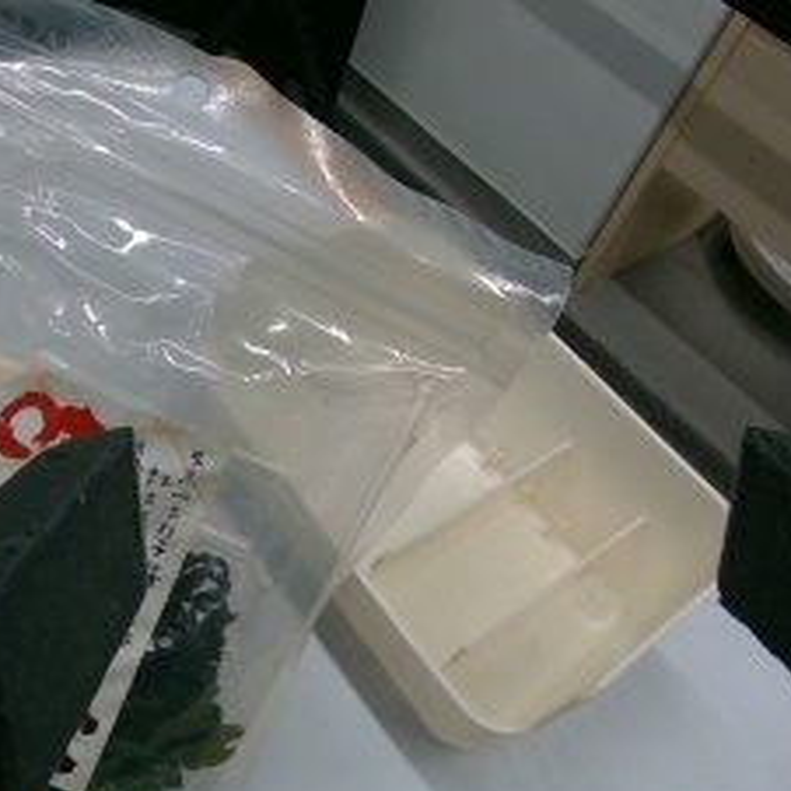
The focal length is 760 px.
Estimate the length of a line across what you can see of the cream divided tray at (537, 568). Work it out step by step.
Physical size: about 15.7 cm
Edges: (404, 692), (659, 437)
Size in the image = sqrt((659 - 404)^2 + (692 - 437)^2) = 361 px
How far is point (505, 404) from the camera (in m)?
0.397
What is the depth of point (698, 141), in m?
1.324
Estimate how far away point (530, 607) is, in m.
0.366
